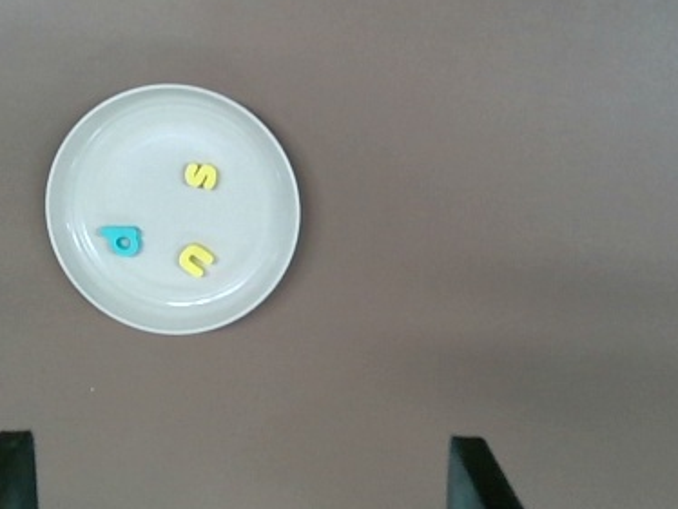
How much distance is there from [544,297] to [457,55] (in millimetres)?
211

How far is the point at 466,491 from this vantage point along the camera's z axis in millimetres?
135

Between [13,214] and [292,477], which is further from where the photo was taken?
[292,477]

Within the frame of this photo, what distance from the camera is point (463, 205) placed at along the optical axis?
570 mm

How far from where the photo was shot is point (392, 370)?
0.602 meters

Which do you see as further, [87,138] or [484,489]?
[87,138]

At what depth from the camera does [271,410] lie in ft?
1.993

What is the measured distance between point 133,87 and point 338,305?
0.791ft

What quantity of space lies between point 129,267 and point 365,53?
255mm

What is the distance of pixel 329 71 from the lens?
21.21 inches

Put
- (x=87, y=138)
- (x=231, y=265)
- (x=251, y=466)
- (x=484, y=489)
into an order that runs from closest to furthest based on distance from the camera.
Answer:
1. (x=484, y=489)
2. (x=87, y=138)
3. (x=231, y=265)
4. (x=251, y=466)

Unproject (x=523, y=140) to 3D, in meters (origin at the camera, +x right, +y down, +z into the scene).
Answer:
(0.145, -0.091, 0.559)

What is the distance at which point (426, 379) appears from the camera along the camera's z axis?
0.605 metres

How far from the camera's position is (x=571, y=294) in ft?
1.940

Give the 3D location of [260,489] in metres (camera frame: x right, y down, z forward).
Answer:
(-0.070, 0.204, 0.626)

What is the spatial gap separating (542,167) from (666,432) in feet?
0.836

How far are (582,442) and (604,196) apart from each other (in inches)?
8.39

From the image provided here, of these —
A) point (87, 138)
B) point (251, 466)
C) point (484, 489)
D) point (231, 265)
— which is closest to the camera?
point (484, 489)

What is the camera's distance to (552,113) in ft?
1.818

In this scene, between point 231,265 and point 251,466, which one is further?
point 251,466

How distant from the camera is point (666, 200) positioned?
57.5 cm

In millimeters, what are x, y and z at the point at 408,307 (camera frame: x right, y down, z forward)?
(56, 42, 589)

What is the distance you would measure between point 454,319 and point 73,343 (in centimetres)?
31.9
